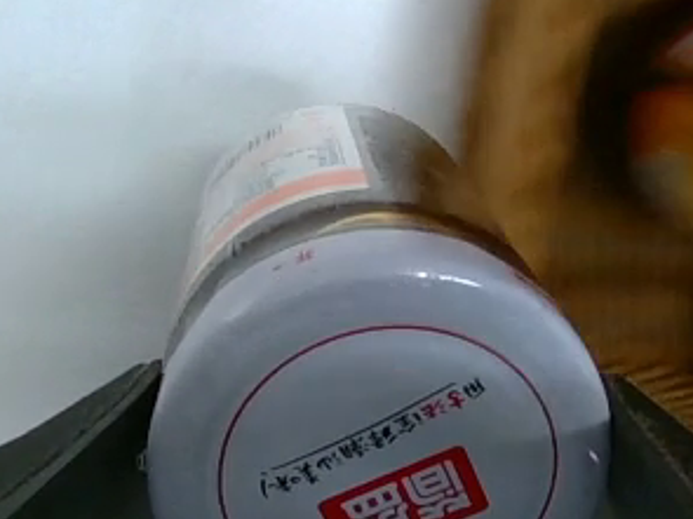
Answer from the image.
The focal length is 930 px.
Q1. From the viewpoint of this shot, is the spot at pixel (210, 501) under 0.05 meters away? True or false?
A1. False

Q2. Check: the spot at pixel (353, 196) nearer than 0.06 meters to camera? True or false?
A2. False

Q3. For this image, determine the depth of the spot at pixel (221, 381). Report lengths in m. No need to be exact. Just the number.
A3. 0.11

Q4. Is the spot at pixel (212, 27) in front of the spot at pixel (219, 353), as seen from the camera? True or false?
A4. False

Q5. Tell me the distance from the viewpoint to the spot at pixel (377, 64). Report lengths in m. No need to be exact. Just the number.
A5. 0.25

